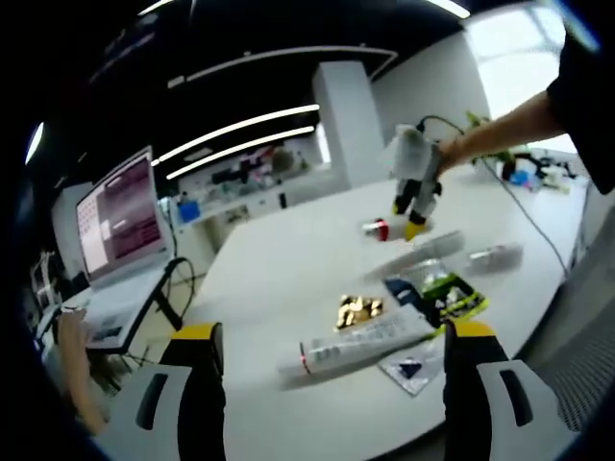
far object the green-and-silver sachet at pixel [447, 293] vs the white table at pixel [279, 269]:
the white table
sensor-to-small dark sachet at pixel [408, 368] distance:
17.6 cm
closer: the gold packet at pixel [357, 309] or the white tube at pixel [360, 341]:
the white tube
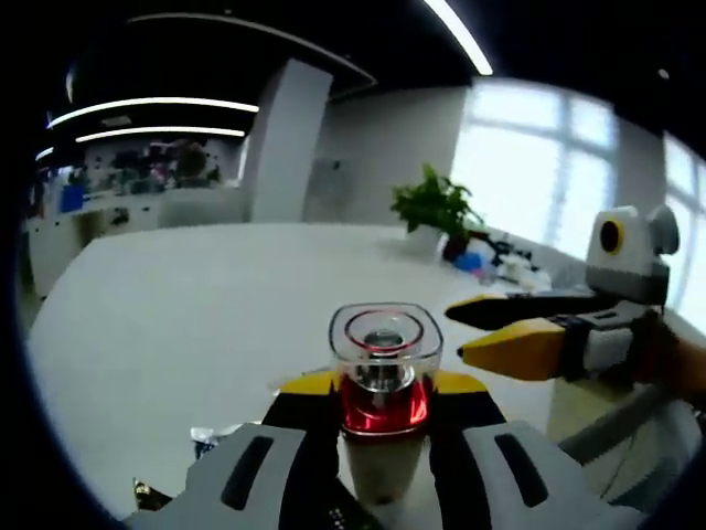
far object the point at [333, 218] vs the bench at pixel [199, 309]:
the point at [333, 218]
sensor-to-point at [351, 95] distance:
263.4 cm
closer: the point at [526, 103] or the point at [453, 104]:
the point at [526, 103]
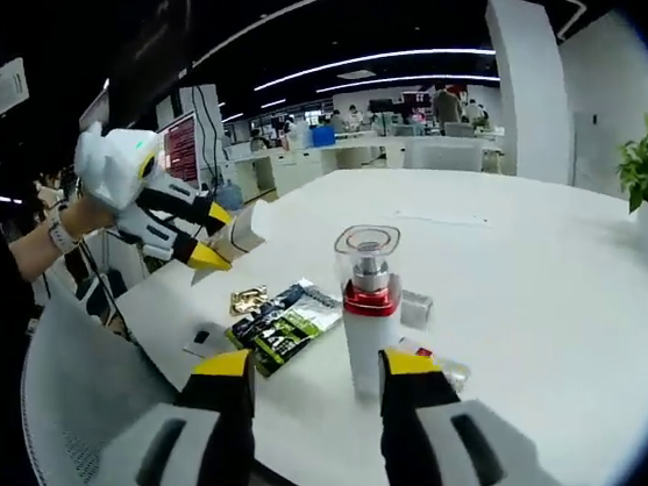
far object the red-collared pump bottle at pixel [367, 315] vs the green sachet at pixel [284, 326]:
the green sachet
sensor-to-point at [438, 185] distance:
78.4 cm
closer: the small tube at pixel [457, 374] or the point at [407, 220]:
the small tube at pixel [457, 374]
